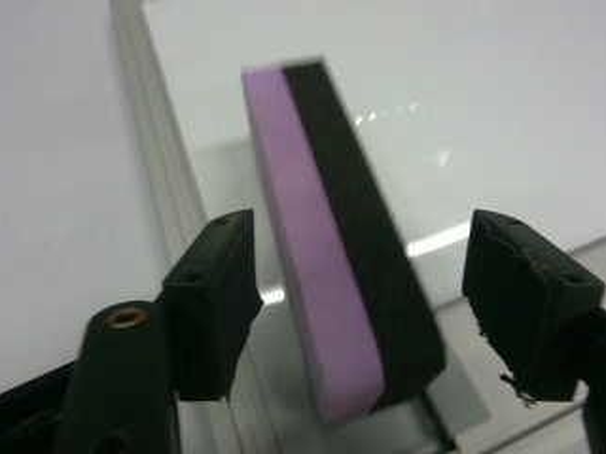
From the viewpoint of this photo, the purple-and-black eraser at <339, 256> is 111 millimetres away.
The spot at pixel <184, 193> sits 176 millimetres from the camera.
The spot at pixel <591, 286> sits 67 millimetres from the camera.
Of the spot at pixel <540, 248> and the spot at pixel <19, 19>, the one nearer the lens is the spot at pixel <540, 248>.
